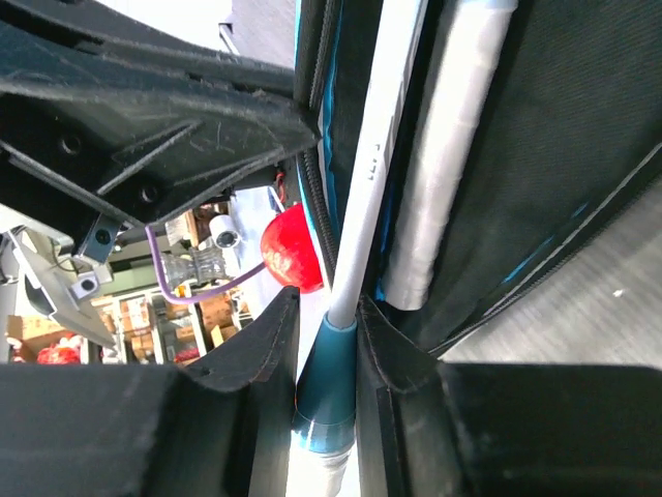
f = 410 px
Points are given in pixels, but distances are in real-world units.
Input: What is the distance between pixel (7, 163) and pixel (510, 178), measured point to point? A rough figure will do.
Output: 19 centimeters
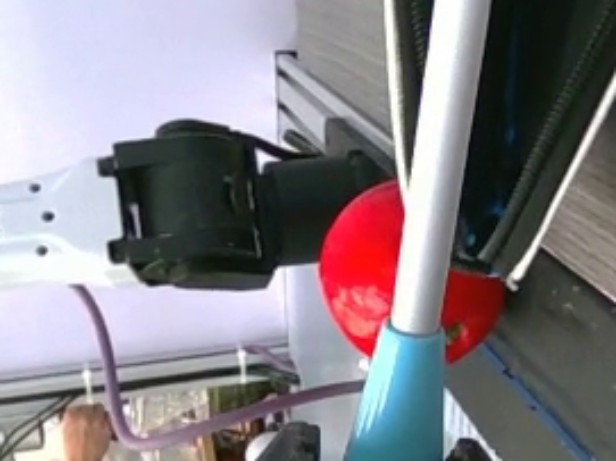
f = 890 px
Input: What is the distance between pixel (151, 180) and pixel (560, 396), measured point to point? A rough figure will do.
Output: 25 centimeters
